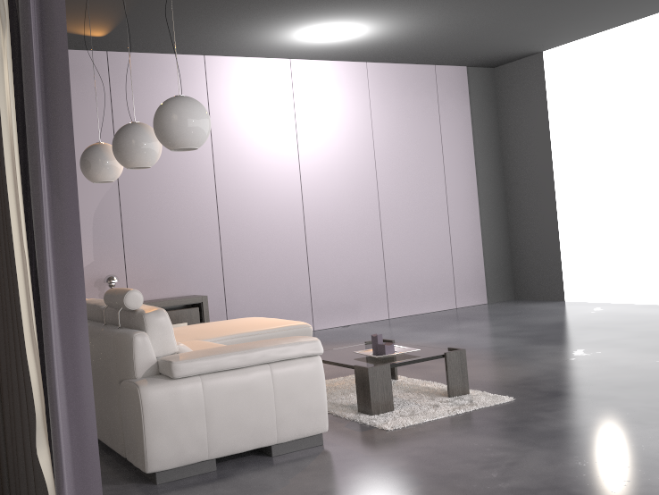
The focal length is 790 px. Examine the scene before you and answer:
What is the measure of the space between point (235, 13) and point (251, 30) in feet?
1.96

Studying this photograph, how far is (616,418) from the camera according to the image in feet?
12.9

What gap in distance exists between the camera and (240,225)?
831cm

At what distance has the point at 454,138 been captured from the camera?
9764 millimetres

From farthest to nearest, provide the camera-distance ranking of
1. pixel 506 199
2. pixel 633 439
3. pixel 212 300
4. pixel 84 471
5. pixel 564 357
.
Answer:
pixel 506 199
pixel 212 300
pixel 564 357
pixel 633 439
pixel 84 471

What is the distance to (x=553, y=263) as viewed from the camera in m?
9.56

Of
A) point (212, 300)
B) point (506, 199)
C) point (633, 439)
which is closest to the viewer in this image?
point (633, 439)

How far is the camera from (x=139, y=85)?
25.7ft

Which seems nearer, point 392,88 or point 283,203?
point 283,203

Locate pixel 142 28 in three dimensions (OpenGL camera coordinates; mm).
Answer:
(-1653, 1938, -6971)

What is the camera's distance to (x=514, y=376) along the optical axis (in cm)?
521

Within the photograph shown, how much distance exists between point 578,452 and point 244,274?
17.4 ft

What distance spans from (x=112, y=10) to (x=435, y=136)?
4480 mm

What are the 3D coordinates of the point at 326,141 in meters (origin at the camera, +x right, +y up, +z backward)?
(-0.03, 1.19, -8.86)

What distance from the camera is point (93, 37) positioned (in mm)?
7156

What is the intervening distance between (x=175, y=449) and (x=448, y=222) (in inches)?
260

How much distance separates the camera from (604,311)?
8.16m

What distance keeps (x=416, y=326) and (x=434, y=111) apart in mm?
2848

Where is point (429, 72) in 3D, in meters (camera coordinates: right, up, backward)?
(1.23, 2.13, -9.60)

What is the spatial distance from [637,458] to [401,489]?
3.28 ft

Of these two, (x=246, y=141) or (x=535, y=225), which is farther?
(x=535, y=225)

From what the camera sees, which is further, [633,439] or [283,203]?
[283,203]

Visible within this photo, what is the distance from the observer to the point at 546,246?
9.63m
